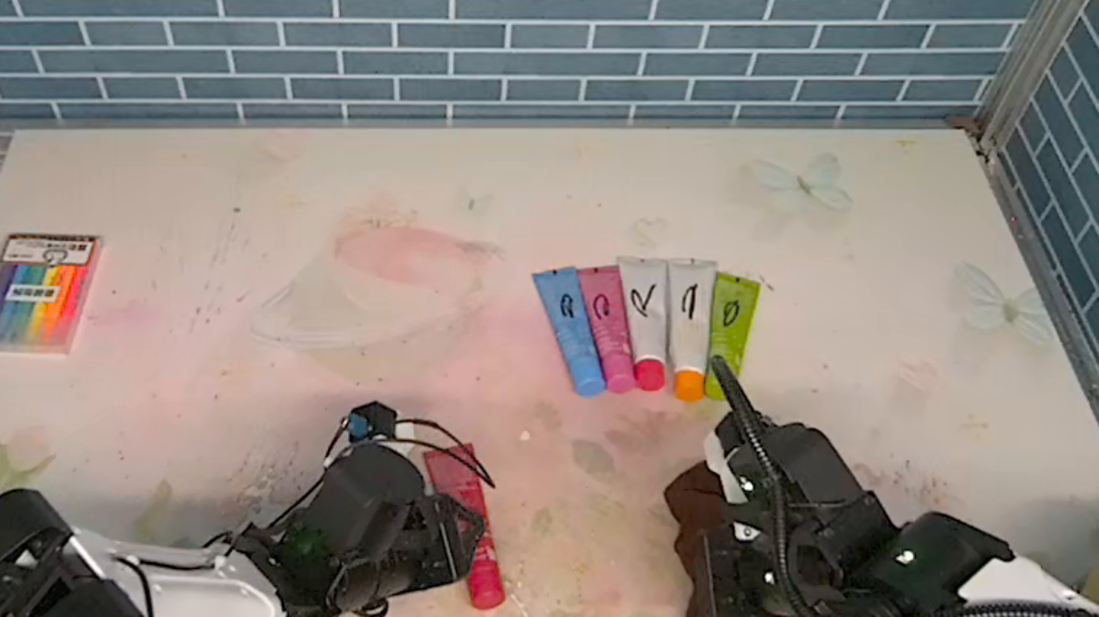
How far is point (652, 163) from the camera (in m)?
1.21
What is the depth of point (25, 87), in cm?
122.4
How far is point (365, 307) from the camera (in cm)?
107.8
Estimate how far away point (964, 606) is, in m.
0.57
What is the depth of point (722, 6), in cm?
114.2
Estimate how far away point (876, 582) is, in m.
0.61
